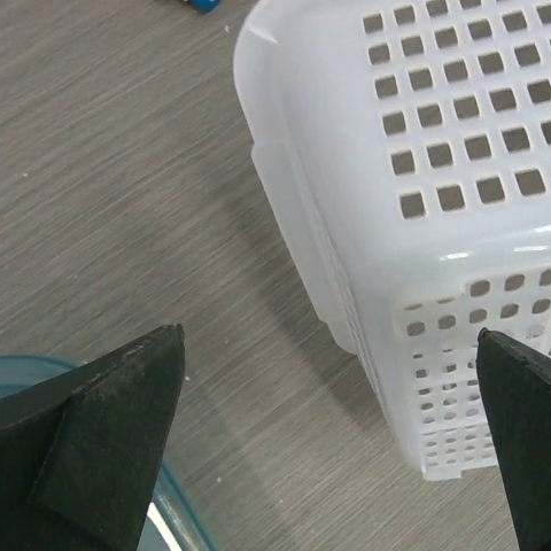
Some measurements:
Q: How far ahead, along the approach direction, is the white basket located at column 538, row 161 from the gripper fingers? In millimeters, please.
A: roughly 34 millimeters
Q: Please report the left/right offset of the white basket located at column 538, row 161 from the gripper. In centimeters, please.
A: right: 6.0 centimeters
